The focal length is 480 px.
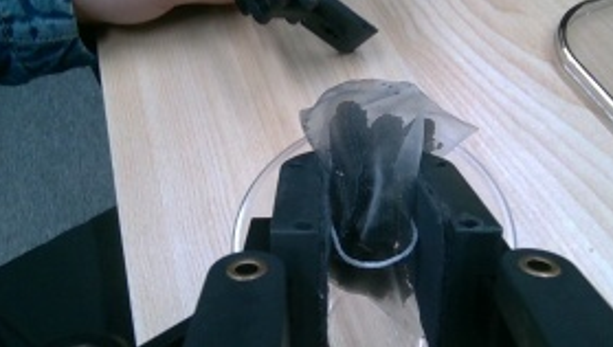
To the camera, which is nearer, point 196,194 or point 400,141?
point 400,141

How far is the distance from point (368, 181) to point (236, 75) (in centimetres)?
20.0

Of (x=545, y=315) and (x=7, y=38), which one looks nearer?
(x=545, y=315)

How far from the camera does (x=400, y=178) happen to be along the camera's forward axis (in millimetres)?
97

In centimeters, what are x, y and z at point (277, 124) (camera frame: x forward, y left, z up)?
(26.0, 1.5, 2.7)

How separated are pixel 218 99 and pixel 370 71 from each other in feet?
0.29

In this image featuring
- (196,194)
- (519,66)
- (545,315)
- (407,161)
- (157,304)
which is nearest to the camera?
(545,315)

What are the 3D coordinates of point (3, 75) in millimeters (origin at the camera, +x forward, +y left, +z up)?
(300, 190, 61)

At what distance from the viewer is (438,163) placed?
102mm

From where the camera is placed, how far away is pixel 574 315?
0.06m

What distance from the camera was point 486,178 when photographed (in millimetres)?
228

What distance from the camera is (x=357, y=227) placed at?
10.1 centimetres

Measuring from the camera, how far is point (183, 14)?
0.32 m

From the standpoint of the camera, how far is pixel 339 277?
10.1 cm

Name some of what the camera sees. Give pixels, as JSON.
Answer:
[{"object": "clear glass cup", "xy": [255, 192]}]

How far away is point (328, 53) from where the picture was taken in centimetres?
28.4

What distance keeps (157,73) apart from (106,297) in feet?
0.56
